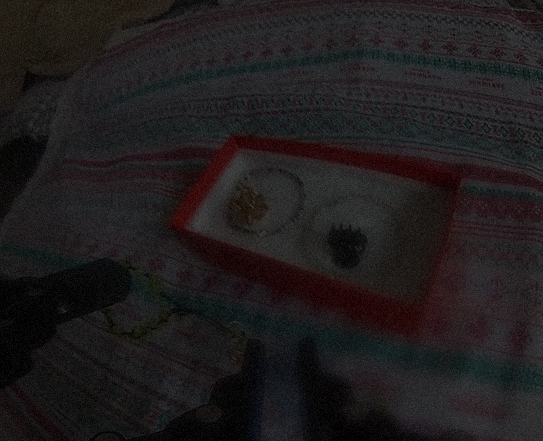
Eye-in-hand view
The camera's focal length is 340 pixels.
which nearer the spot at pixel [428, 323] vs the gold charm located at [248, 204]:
the spot at pixel [428, 323]
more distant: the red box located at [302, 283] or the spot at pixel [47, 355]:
the spot at pixel [47, 355]
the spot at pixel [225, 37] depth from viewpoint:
43.9 centimetres
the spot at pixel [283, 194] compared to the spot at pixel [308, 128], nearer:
the spot at pixel [283, 194]
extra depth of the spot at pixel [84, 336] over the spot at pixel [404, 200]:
6.0 centimetres
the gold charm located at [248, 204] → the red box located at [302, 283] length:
7.6 centimetres
